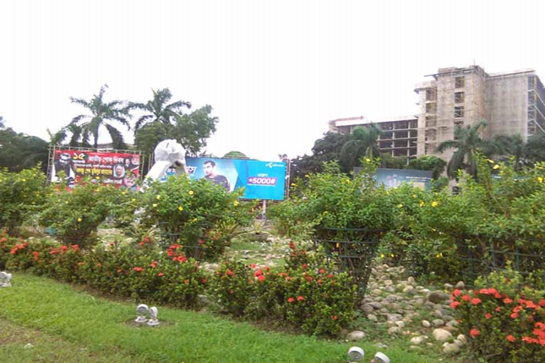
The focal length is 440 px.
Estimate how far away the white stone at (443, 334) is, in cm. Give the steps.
Edges: (432, 332), (452, 337)
True size: about 16.9 cm
Apparent size = sqrt((452 - 432)^2 + (337 - 332)^2) = 21 px
Depth = focal length * true size / apparent size = 440 * 16.9 / 21 = 354.1 cm
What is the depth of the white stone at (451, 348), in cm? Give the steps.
Edges: (442, 347), (460, 349)
True size: about 13.1 cm
Apparent size = sqrt((460 - 442)^2 + (349 - 347)^2) = 18 px
Depth = focal length * true size / apparent size = 440 * 13.1 / 18 = 320.2 cm
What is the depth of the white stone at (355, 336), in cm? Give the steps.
Edges: (346, 336), (365, 335)
True size: about 15.8 cm
Apparent size = sqrt((365 - 346)^2 + (336 - 335)^2) = 19 px
Depth = focal length * true size / apparent size = 440 * 15.8 / 19 = 365.9 cm
